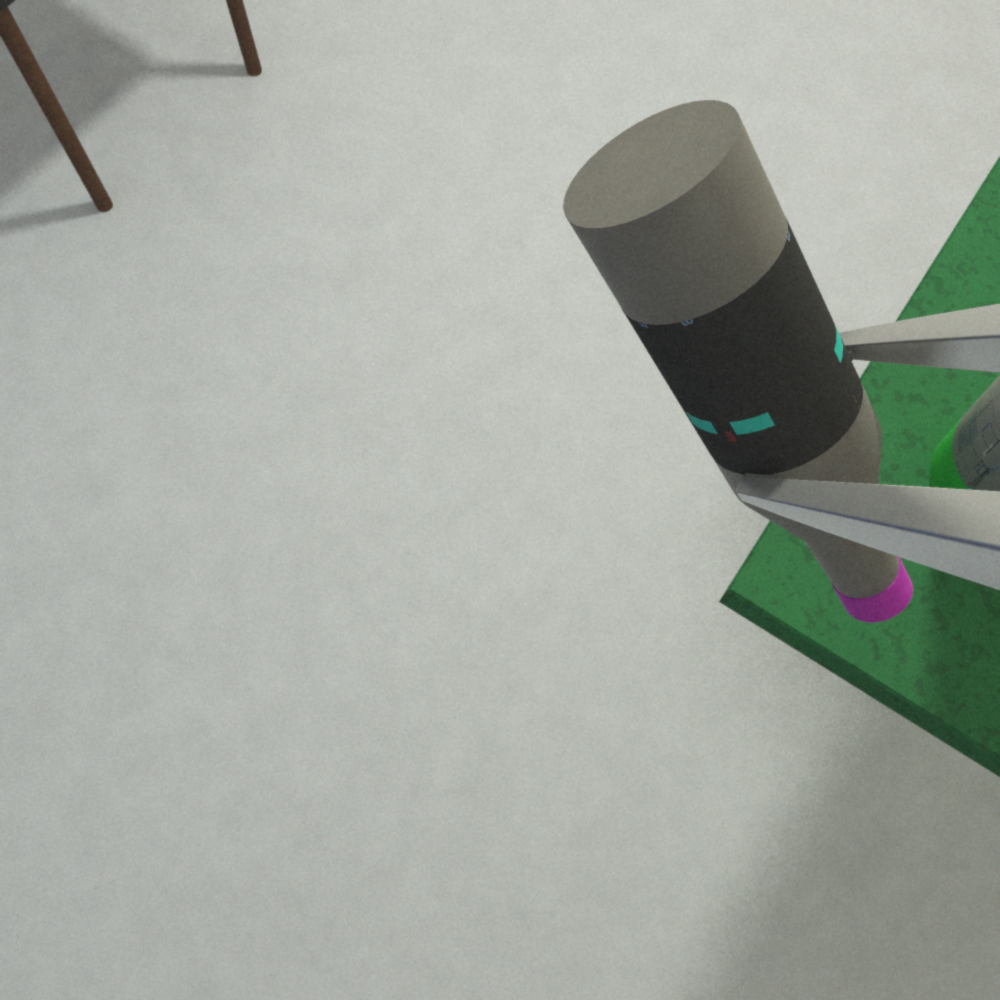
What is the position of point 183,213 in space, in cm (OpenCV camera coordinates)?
(-54.6, -49.4, 184.4)

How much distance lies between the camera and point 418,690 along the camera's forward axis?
60.33 inches

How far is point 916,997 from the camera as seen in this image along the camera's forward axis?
4.532 ft

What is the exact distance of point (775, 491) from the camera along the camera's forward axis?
0.37m

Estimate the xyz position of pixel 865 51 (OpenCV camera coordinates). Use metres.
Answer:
(0.675, -0.828, 1.975)

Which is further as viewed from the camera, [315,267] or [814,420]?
[315,267]

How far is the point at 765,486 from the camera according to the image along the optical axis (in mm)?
374

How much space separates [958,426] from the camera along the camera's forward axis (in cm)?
69.9

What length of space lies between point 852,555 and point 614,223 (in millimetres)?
185

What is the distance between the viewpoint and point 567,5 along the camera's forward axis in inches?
79.51

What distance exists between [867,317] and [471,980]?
3.892 ft

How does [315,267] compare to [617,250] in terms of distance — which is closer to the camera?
[617,250]

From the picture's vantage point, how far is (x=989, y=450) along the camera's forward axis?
0.65 m

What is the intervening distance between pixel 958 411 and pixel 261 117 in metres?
1.52

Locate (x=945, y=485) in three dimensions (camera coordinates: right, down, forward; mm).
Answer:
(297, -10, 713)

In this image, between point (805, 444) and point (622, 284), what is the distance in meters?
0.09

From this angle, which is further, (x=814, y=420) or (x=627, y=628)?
(x=627, y=628)

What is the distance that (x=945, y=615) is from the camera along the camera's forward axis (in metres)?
0.70

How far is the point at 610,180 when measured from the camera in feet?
1.10

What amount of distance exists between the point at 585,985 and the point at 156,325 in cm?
119.9

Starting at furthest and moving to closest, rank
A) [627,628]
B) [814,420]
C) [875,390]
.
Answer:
[627,628], [875,390], [814,420]

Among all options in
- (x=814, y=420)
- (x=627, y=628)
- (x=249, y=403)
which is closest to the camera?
(x=814, y=420)

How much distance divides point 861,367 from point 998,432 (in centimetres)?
114.1
